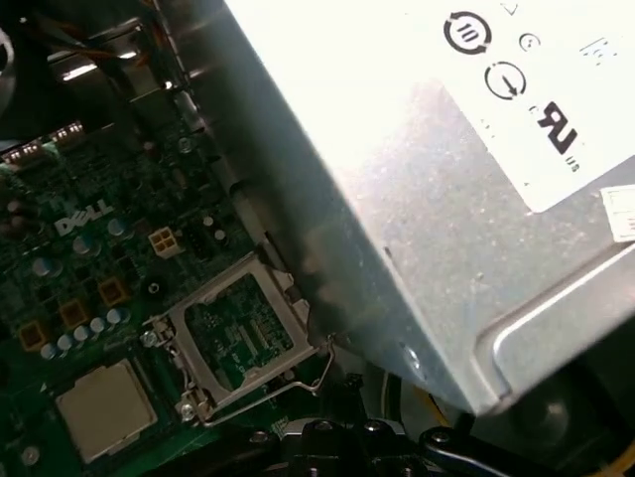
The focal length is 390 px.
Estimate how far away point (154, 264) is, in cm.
18.2
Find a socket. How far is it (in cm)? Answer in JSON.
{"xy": [239, 333], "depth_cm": 17.9}
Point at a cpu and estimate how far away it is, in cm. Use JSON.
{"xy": [104, 407], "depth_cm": 16.3}
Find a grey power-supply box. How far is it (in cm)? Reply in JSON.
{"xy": [466, 199], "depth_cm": 4.8}
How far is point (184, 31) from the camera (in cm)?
10.6
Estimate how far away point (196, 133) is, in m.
0.198
